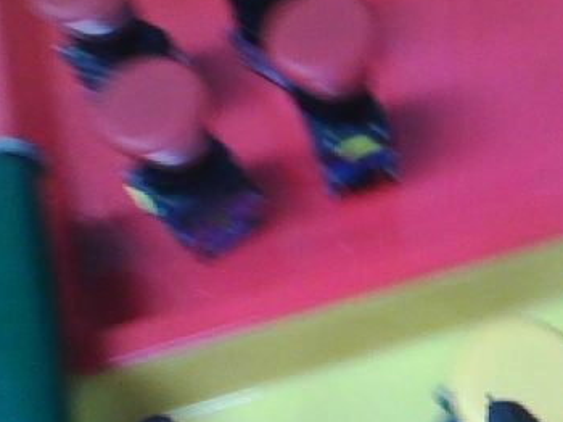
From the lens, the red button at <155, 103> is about 259mm away.
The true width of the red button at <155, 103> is 36mm.
